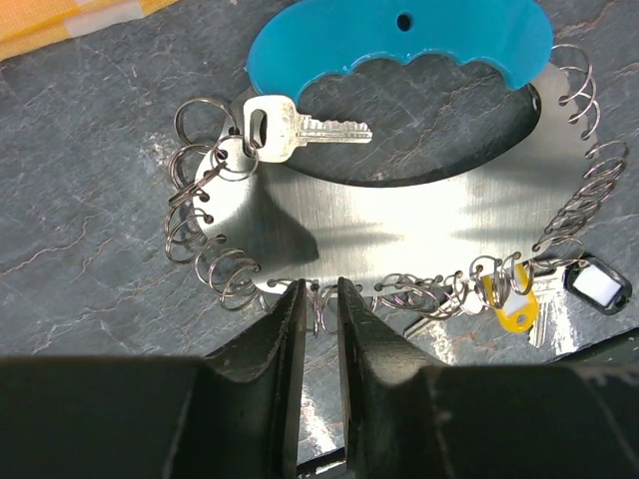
1. I want to know how far the yellow cap at (509, 299) is from the camera.
Options: 19.4 centimetres | 9.6 centimetres | 13.6 centimetres | 6.8 centimetres
19.4 centimetres
2. distance camera the turquoise tag at (399, 45)
Options: 14.4 centimetres | 61.6 centimetres | 127.6 centimetres | 29.7 centimetres
14.4 centimetres
3. Need the closer of the black tag at (597, 284) and the point at (59, 160) to the camera.
Options: the black tag at (597, 284) | the point at (59, 160)
the point at (59, 160)
4. For this image, determine the depth of the point at (403, 263).
Options: 17.8 centimetres | 8.3 centimetres
17.8 centimetres
5. What depth does the camera see the point at (318, 403) at?
Options: 211.6 centimetres | 44.4 centimetres | 20.3 centimetres | 96.9 centimetres
20.3 centimetres
6. The point at (241, 159): less than 8 centimetres from camera?
Options: No | Yes
No
